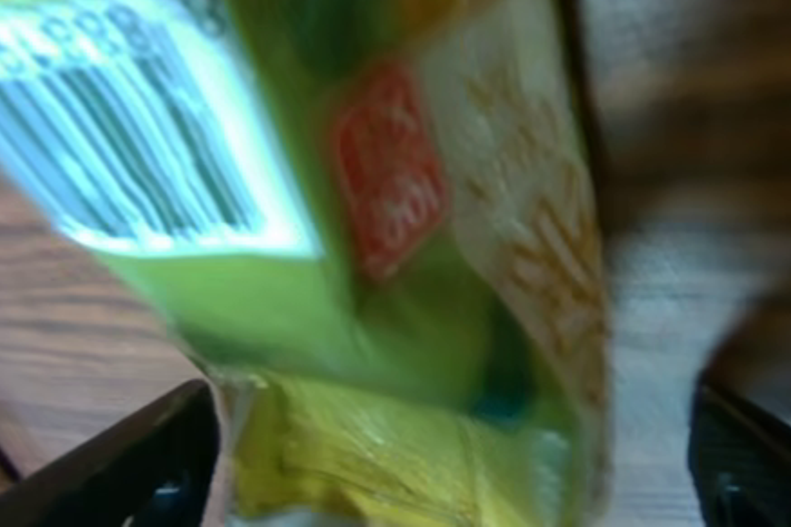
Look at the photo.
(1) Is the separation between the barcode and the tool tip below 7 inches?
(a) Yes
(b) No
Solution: (a)
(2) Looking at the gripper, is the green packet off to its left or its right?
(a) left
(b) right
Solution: (a)
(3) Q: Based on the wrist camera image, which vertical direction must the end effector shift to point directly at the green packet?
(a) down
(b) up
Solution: (b)
